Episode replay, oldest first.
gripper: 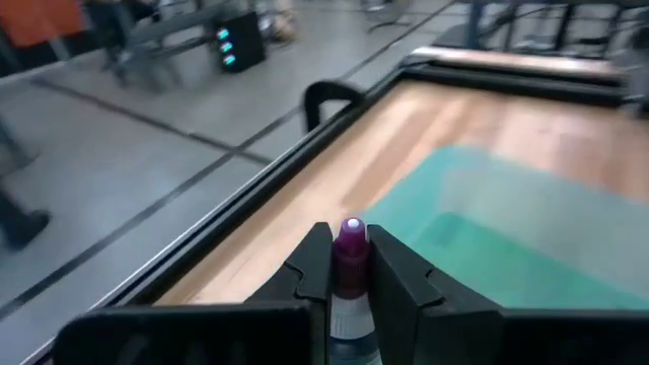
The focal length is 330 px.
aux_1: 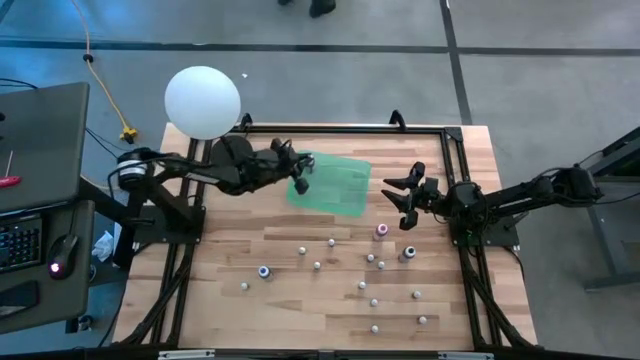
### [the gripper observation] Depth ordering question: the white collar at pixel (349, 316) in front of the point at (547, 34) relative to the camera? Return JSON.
{"result": true}

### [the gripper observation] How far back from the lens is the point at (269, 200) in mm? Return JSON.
{"result_mm": 360}

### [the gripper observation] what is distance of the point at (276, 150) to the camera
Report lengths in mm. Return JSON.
{"result_mm": 2104}

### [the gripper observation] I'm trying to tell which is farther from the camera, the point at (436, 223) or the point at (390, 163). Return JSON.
{"result": "point at (390, 163)"}

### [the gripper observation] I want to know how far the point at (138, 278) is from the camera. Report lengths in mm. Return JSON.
{"result_mm": 268}

